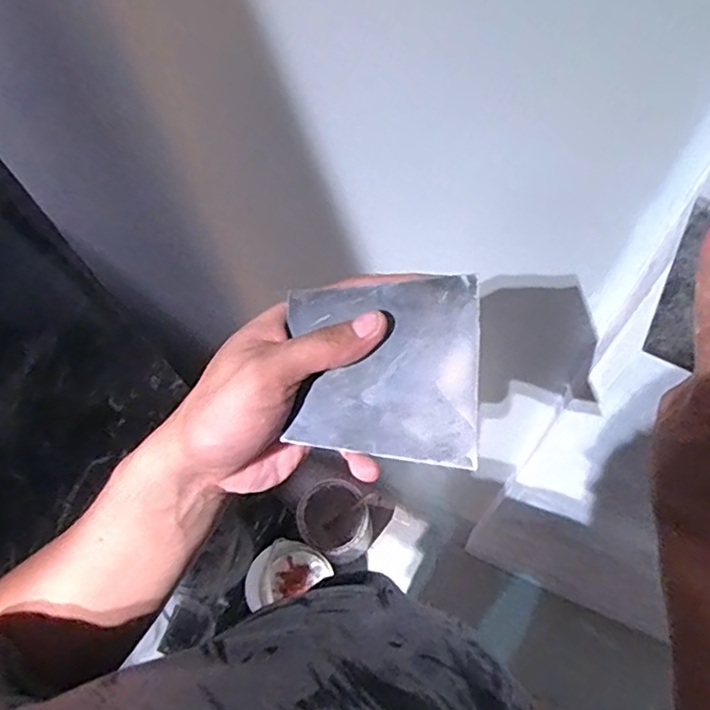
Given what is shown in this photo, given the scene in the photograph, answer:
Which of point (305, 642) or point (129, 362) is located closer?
point (305, 642)

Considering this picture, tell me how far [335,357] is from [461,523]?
124.8 cm

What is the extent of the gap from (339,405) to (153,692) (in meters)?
0.169

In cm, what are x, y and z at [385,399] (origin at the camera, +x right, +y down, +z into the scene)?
(1.6, 2.3, 29.5)

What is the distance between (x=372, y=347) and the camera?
0.295 metres

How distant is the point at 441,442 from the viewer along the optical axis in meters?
0.287

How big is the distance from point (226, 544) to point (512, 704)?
84.4 centimetres

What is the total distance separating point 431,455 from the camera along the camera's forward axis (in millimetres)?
288

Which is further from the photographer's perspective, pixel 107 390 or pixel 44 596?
pixel 107 390

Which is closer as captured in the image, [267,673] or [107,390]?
[267,673]

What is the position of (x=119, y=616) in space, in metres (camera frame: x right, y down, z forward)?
(-0.141, 0.157, 0.355)

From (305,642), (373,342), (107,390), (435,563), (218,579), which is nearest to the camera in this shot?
(373,342)

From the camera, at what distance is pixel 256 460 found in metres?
0.313

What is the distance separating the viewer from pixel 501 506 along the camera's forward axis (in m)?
1.359

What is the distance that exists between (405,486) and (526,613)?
40.8 cm

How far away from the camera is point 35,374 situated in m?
0.487

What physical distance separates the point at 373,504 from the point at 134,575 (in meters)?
1.197

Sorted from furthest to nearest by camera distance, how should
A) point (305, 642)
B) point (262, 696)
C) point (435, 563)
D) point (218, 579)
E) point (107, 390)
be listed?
point (435, 563) → point (218, 579) → point (107, 390) → point (305, 642) → point (262, 696)

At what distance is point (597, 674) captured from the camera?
1.253 m

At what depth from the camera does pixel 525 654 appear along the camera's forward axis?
1326 mm

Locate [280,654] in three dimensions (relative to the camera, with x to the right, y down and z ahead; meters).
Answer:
(-0.045, 0.183, 0.357)

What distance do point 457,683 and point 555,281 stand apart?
0.314 meters

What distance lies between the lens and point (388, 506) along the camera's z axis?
1478 millimetres
